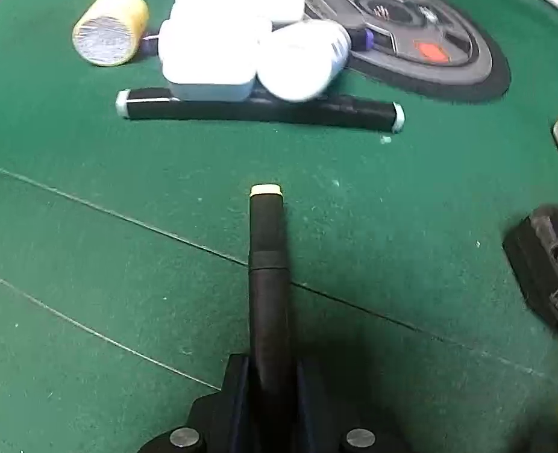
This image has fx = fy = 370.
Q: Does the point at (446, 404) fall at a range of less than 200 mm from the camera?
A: yes
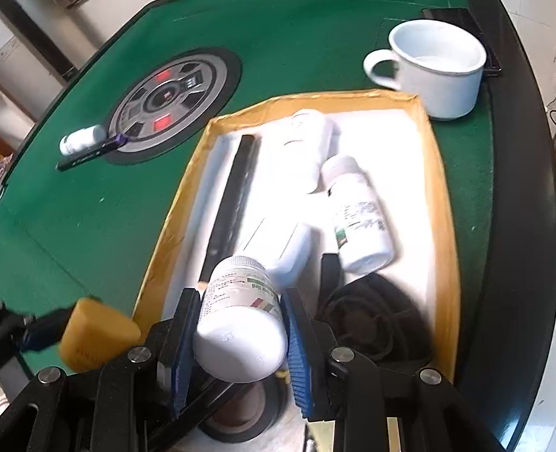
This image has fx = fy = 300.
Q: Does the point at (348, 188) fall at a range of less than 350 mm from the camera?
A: yes
